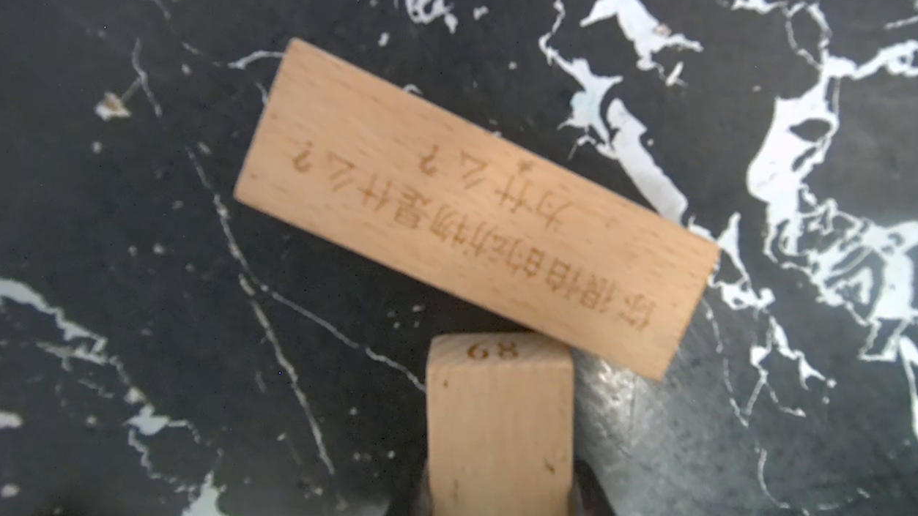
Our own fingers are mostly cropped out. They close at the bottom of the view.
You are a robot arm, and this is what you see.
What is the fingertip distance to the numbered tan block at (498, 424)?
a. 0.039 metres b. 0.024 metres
b. 0.024 metres
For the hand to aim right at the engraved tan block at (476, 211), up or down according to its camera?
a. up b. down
a. up
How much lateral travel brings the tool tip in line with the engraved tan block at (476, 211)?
0.006 metres left
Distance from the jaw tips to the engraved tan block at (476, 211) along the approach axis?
0.007 metres
